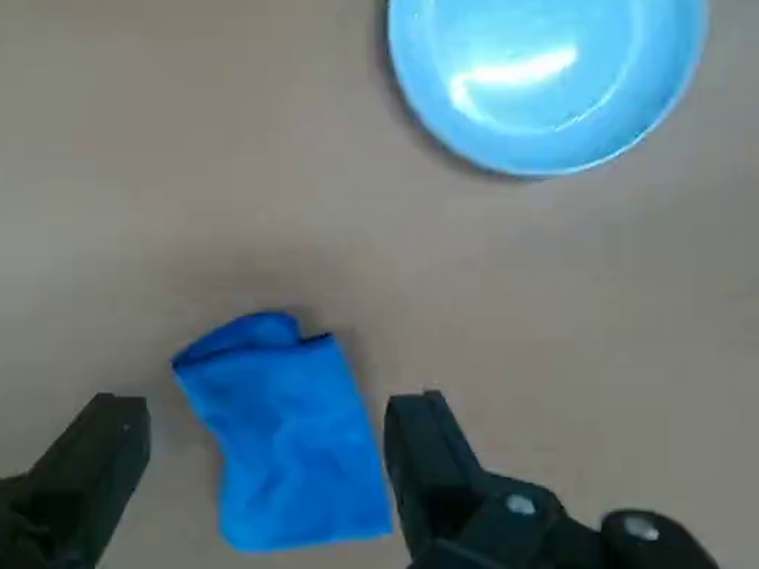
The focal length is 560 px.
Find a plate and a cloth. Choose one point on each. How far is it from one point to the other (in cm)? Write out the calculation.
Plate: at (546, 22), depth ~ 37.0 cm
Cloth: at (292, 454), depth ~ 36.5 cm
Difference across the image ~ 33.4 cm
Depth difference = 37.0 - 36.5 = 0.5 cm
Straight-line distance = sqrt(difference across the image**2 + depth difference**2) = sqrt(33.4**2 + 0.5**2) = 33.4 cm
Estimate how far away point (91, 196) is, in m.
0.387
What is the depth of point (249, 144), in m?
0.383
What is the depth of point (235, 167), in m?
0.384
